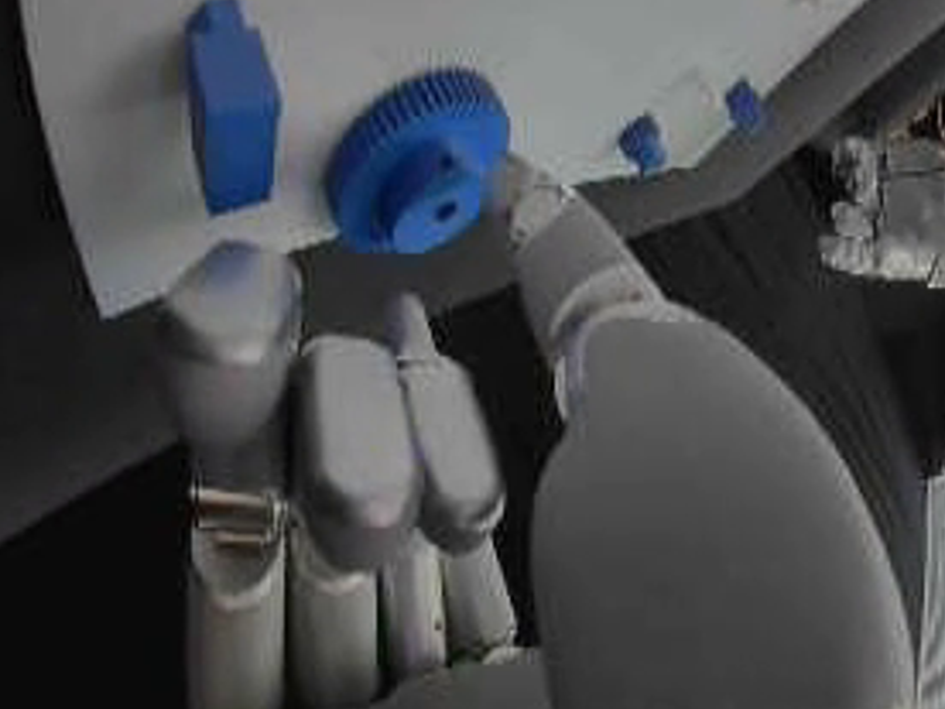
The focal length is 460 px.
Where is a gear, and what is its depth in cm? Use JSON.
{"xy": [422, 155], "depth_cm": 12.8}
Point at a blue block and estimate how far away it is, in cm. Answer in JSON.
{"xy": [227, 101], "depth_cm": 5.8}
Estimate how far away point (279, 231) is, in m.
0.137
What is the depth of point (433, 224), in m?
0.148
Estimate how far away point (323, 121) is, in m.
0.110
